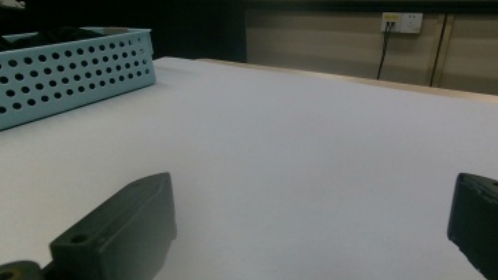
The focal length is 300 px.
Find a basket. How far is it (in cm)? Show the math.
Pixel: (70, 73)
Opposite edges: (61, 43), (79, 106)
Size in pixels = √((79 - 61)² + (106 - 43)²) = 66 px
Real size ≈ 8.0 cm
Distance from the camera = focal length · real size / size in pixels = 300 · 8.0 / 66 = 36.4 cm
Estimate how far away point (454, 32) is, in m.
1.238
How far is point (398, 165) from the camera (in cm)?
26.0
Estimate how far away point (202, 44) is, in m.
1.188
